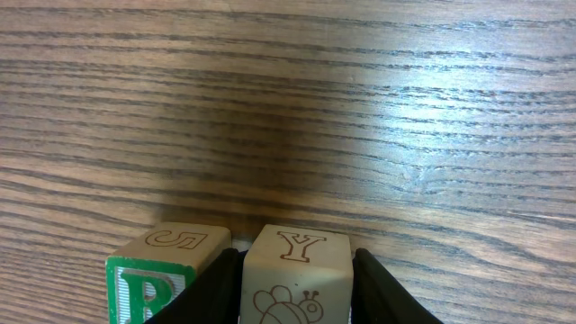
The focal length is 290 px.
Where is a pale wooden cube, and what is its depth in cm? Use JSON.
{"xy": [299, 274], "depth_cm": 7.7}
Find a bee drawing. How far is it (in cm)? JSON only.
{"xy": [307, 309], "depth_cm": 7.8}
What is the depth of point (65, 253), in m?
0.126
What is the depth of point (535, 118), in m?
0.091
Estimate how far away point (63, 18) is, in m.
0.111
